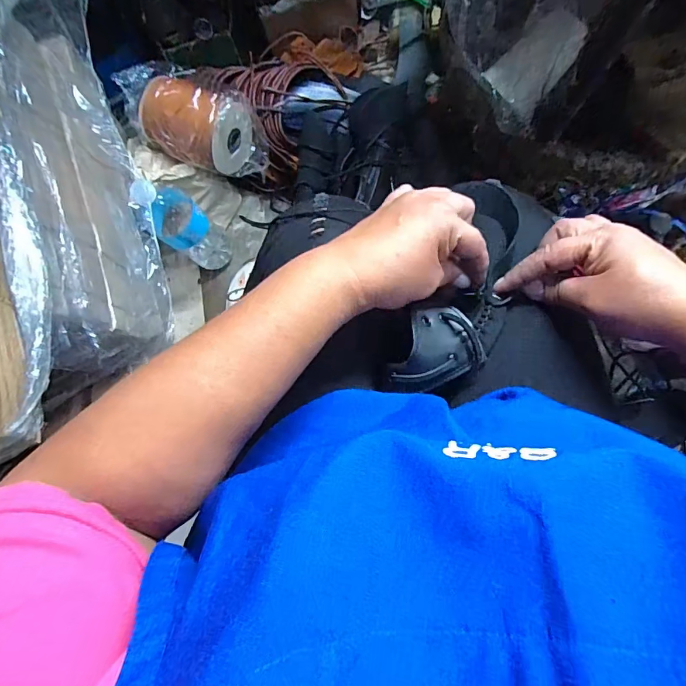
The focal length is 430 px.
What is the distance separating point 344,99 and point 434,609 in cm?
81.5

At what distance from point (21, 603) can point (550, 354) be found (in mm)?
331

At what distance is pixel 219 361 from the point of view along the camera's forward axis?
233mm

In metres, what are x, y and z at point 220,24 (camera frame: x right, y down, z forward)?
(-0.205, -0.532, 0.720)

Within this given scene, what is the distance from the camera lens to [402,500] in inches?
6.80

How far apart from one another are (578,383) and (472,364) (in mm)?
79

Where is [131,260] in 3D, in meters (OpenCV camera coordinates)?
(-0.263, -0.102, 0.537)

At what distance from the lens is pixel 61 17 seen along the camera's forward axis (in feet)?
1.642

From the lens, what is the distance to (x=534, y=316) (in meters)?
0.326

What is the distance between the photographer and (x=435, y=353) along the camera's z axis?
1.027ft

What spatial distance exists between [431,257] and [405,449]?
144 mm

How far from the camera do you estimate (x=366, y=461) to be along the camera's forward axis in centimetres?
18.3

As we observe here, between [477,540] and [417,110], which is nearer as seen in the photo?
[477,540]

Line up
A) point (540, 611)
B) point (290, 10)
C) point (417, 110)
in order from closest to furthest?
1. point (540, 611)
2. point (417, 110)
3. point (290, 10)

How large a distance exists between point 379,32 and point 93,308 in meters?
0.709

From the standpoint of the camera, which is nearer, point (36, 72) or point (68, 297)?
point (68, 297)

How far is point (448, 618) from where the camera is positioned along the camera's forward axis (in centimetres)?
15.1

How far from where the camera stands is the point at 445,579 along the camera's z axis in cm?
15.6

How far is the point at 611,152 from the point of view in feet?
1.560

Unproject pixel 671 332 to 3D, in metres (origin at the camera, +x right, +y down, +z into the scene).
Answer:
(0.198, -0.007, 0.260)

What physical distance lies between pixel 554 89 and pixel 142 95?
582 millimetres

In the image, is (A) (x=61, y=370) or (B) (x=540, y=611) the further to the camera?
(A) (x=61, y=370)

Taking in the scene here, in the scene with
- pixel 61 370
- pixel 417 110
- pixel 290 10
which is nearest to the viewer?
pixel 61 370
